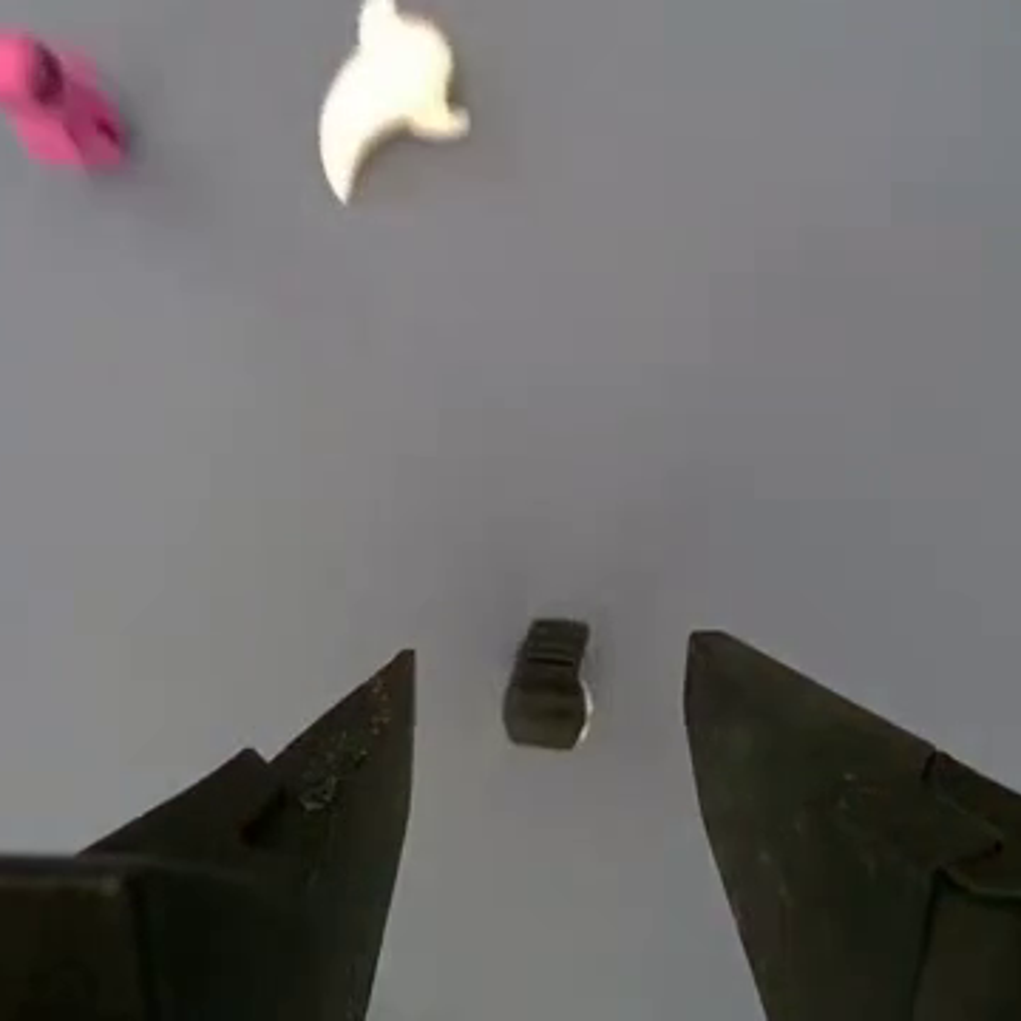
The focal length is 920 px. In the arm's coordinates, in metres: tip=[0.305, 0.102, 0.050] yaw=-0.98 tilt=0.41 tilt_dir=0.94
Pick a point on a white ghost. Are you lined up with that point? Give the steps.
White ghost: at (389, 103)
Going straight down, the gripper lands at: (541, 651)
Offset right in the image ≈ -0.027 m
Offset up in the image ≈ 0.094 m
Image right, in the arm's axes = (cos(yaw), sin(yaw)) = (cos(-0.98), sin(-0.98)) = (0.557, -0.830)
Image up, in the arm's axes = (-sin(yaw), cos(yaw)) = (0.830, 0.557)
Move = offset right × image right + offset up × image up = -0.027 × (0.557, -0.830) + 0.094 × (0.830, 0.557) = (0.063, 0.075) m
Goal = tip + move = (0.305, 0.102) + (0.063, 0.075) = (0.368, 0.177) m
Length of the move = √(0.063² + 0.075²) = 0.098 m
Lined up (within 0.02 m)? 0.098 ≥ 0.02, so no
